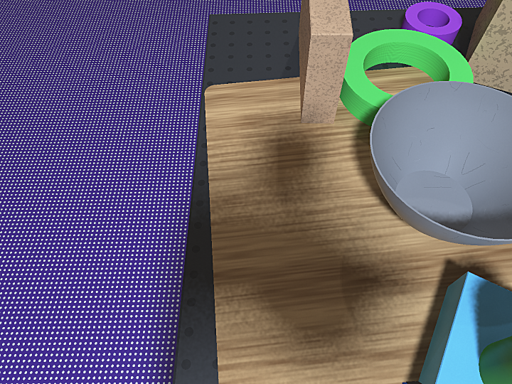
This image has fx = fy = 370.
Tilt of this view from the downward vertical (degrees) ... 32
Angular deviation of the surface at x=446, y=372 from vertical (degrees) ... 90
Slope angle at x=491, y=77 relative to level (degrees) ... 90
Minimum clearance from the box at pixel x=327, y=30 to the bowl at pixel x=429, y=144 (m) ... 0.044
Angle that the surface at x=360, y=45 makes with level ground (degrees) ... 0
